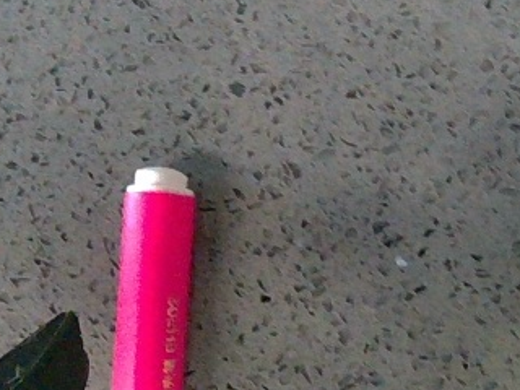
Measured against the claw, the pink pen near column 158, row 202 lies left.
The picture puts the pink pen at a depth of 141 millimeters.
